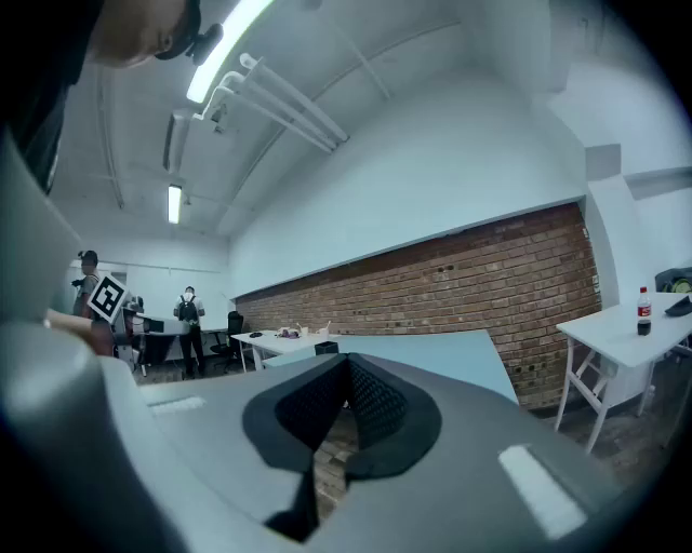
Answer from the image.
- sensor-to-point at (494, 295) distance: 77 cm
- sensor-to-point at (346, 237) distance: 134 cm
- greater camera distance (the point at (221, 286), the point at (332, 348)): The point at (221, 286)
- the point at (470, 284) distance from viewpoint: 87 cm
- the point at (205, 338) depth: 290 cm
